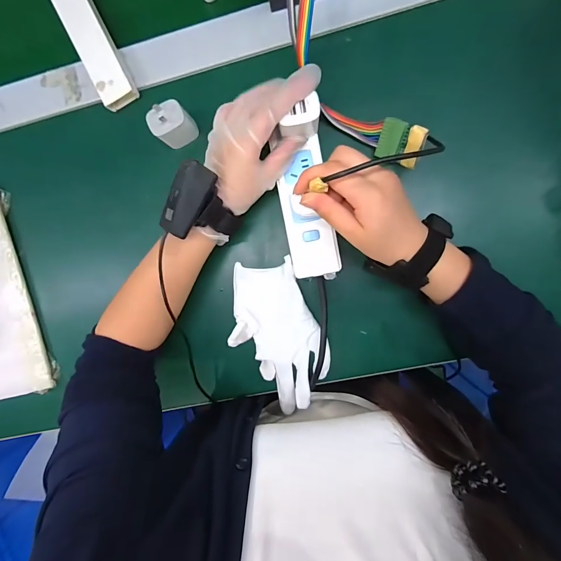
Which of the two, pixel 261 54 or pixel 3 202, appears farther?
pixel 3 202

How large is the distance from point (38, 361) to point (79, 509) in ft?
0.909

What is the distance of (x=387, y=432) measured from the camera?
29.0cm

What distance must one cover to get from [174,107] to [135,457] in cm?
33.9

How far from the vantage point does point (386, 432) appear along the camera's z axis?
0.290 metres

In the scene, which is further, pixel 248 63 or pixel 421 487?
pixel 248 63

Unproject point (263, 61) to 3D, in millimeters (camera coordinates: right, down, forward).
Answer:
(-19, -258, 382)

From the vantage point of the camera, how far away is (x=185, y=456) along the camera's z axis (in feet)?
0.905

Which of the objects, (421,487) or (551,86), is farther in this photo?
(551,86)

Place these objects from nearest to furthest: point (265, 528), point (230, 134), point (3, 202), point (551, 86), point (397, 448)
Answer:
point (265, 528)
point (397, 448)
point (230, 134)
point (551, 86)
point (3, 202)

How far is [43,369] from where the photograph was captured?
16.72 inches

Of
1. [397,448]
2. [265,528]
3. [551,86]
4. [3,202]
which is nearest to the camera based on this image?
[265,528]

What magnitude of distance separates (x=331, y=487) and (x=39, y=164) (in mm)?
494

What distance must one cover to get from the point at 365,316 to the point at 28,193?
46.0 cm

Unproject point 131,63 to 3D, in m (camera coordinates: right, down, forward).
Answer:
(-0.181, -0.263, 0.394)

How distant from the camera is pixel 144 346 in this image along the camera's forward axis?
1.113 feet

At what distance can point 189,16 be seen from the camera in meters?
0.464

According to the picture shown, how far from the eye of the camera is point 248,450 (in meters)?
0.285

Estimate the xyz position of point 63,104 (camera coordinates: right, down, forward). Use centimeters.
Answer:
(-27.2, -22.1, 40.8)

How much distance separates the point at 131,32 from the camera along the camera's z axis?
44.8 centimetres

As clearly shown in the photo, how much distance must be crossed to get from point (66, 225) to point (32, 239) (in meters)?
0.049

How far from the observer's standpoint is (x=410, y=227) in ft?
0.947

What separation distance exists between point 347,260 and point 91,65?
1.222 ft
